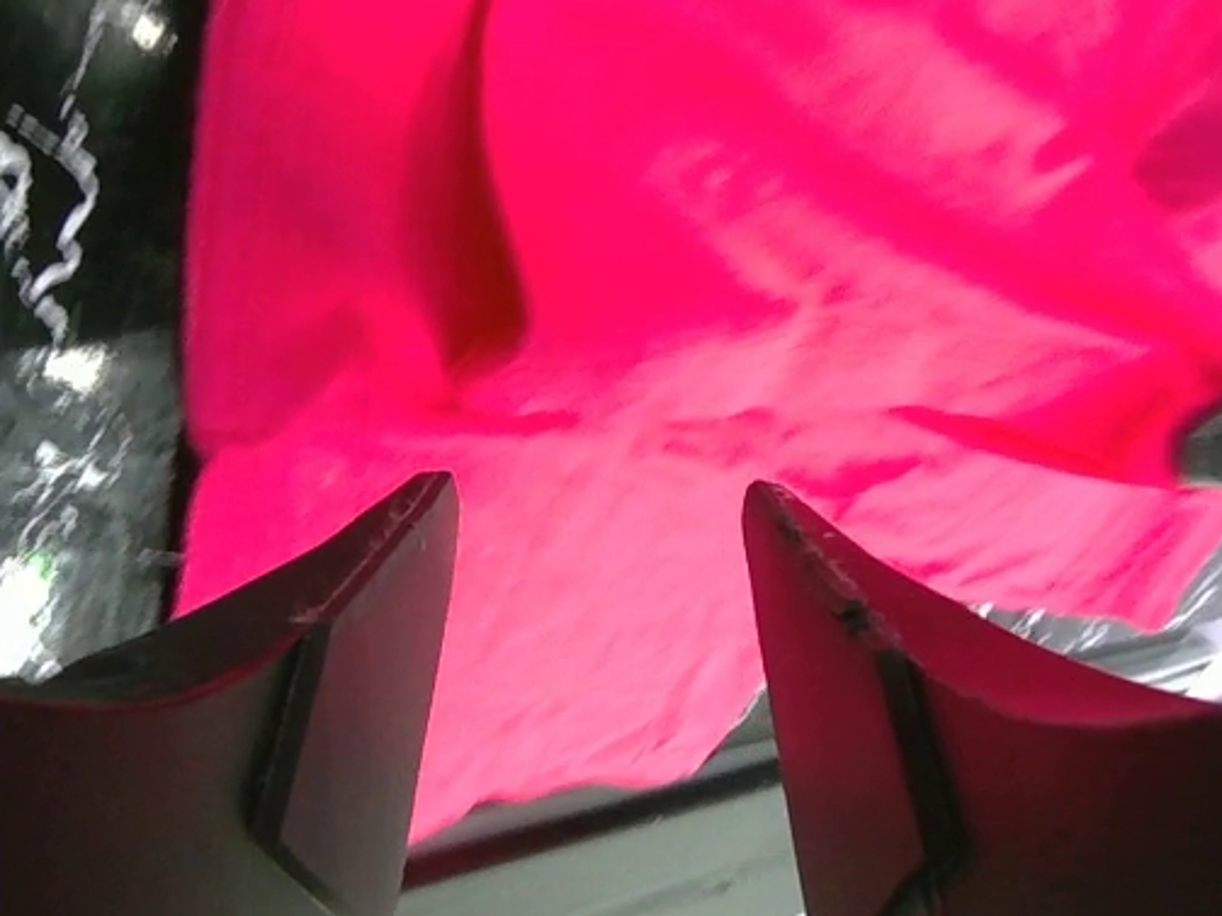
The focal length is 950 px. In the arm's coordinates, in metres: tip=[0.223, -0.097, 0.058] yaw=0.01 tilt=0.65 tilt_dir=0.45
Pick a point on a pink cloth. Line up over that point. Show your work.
Pink cloth: at (875, 146)
Spot straight below the gripper: (499, 398)
Error right in the image ~ 0.084 m
Error up in the image ~ 0.032 m
Image right, in the arm's axes = (cos(yaw), sin(yaw)) = (cos(0.01), sin(0.01)) = (1.000, 0.010)
Image up, in the arm's axes = (-sin(yaw), cos(yaw)) = (-0.010, 1.000)
Move = error right * image right + error up * image up = 0.084 * (1.000, 0.010) + 0.032 * (-0.010, 1.000) = (0.084, 0.033) m
New position = tip + move = (0.223, -0.097) + (0.084, 0.033) = (0.307, -0.064) m
Length of the move = sqrt(0.084**2 + 0.033**2) = 0.090 m
Lined up to begin with (within 0.02 m)? 0.090 >= 0.02, so no
